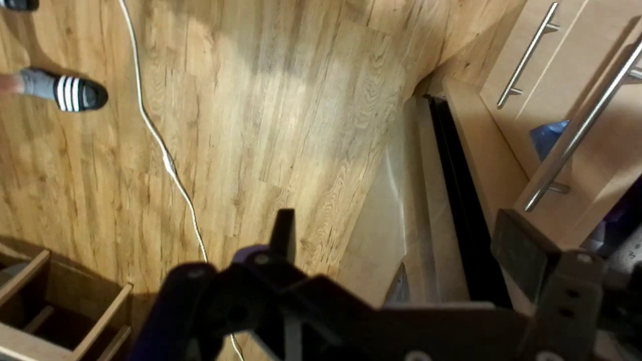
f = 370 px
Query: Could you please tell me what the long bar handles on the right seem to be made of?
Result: Shiny metal
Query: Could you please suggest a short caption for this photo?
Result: Gripper above a wood-look floor
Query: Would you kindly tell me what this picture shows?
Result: It shows a dark gripper over a wood-look floor with a pale cable running across it, cabinet fronts with metal handles on the right, and someone's foot on the left.
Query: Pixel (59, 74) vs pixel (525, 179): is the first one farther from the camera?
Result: Yes
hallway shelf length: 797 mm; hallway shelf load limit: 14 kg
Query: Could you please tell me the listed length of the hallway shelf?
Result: 797 mm
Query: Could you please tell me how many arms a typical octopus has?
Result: A typical octopus has eight arms.
